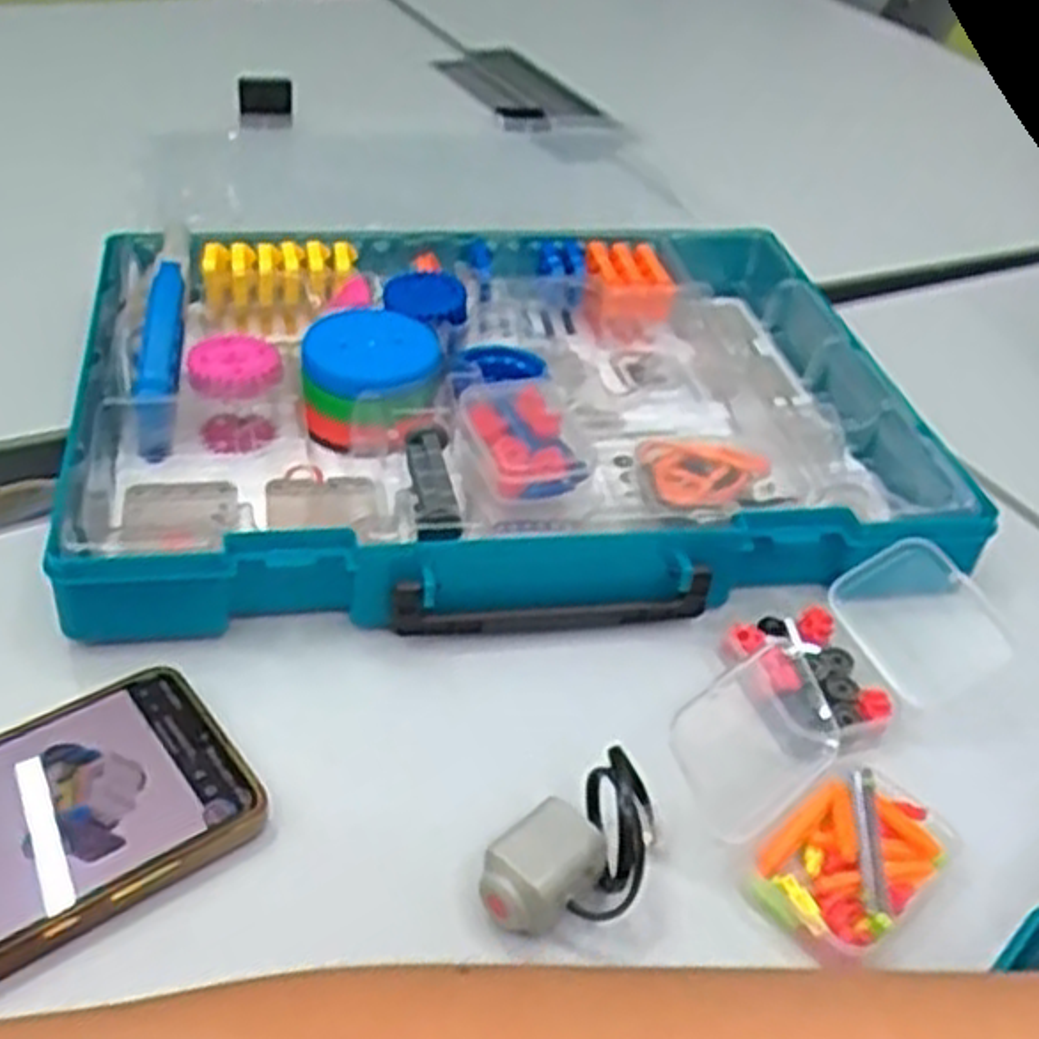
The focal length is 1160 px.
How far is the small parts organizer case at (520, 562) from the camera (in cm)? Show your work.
Endpoints: (54, 496), (993, 502)
Actual size ≈ 42.7 cm
Size in the image = √((993 - 54)² + (502 - 496)²) = 939 px
Distance from the camera = focal length · actual size / size in the image = 1160 · 42.7 / 939 = 52.7 cm
